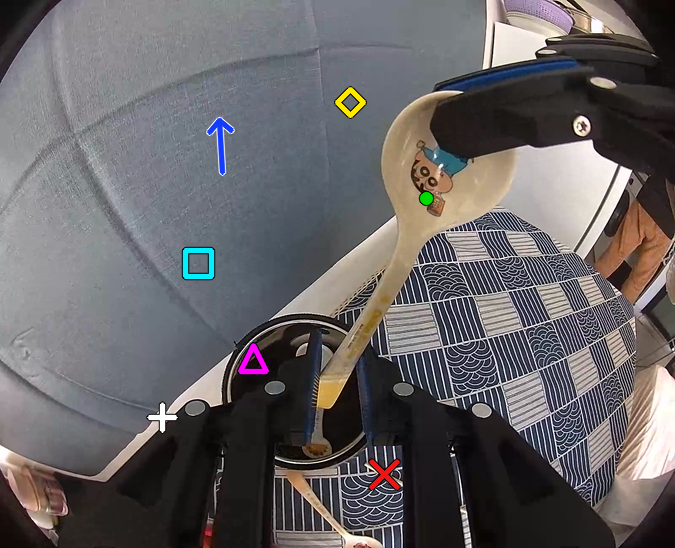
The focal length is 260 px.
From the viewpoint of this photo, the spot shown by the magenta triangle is 17.3 cm away.
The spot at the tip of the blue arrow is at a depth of 15.5 cm.
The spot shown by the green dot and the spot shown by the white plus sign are 39.2 cm apart.
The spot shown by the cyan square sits 21.1 cm from the camera.
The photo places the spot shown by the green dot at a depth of 7.1 cm.
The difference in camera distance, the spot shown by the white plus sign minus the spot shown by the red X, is 3.5 cm.
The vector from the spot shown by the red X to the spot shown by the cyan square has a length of 29.3 cm.
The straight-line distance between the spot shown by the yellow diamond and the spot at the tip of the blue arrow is 15.0 cm.
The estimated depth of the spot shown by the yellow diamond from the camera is 23.7 cm.
